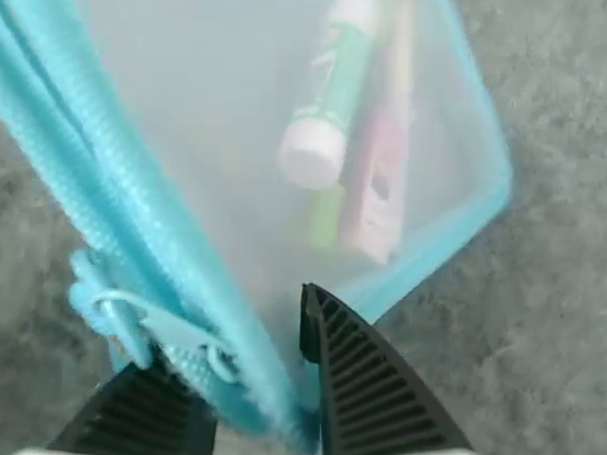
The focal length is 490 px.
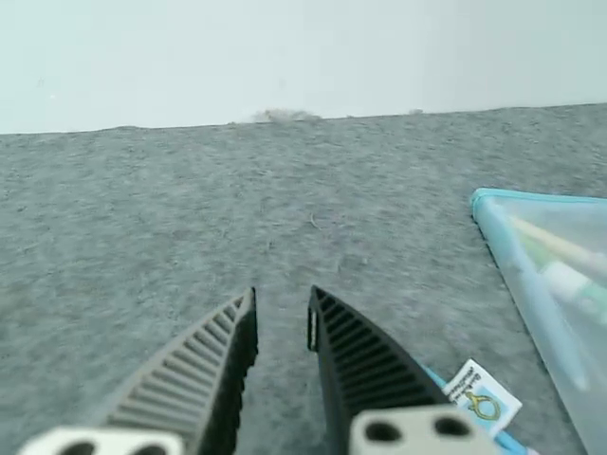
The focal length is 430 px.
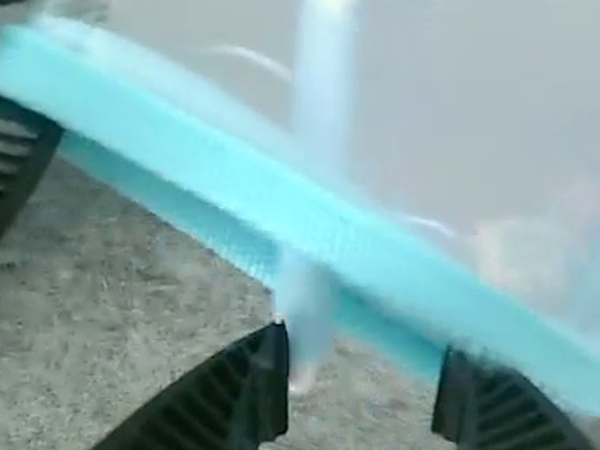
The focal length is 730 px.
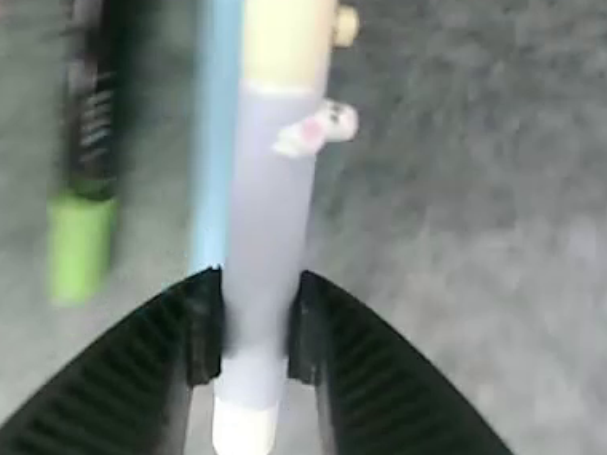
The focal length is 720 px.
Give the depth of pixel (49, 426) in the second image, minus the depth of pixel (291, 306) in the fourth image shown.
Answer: 6.3 cm
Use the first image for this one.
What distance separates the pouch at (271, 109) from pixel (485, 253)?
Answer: about 13.2 cm
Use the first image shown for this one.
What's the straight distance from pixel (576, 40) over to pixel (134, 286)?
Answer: about 26.9 cm
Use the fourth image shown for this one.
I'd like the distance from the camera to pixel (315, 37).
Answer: about 9.8 cm
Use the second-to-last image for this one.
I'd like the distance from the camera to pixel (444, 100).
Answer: about 21.0 cm
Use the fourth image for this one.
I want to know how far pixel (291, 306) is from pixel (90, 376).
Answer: about 4.0 cm
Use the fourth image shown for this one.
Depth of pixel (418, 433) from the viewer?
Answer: about 9.5 cm
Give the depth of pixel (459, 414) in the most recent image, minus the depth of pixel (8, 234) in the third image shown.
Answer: -14.6 cm
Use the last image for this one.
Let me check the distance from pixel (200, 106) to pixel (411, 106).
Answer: about 3.7 cm
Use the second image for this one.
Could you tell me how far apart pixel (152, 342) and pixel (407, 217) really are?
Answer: about 18.6 cm
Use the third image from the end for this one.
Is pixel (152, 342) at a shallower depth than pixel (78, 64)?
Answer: yep
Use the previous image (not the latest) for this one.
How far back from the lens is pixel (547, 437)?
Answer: about 10.0 cm
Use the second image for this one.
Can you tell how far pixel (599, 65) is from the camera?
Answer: about 47.1 cm
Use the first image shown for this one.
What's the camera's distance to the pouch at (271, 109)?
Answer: about 15.9 cm
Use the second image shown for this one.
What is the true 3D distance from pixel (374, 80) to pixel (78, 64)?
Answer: about 29.1 cm
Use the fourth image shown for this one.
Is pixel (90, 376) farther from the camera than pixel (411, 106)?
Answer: nope
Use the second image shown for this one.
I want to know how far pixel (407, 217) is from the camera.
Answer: about 30.5 cm
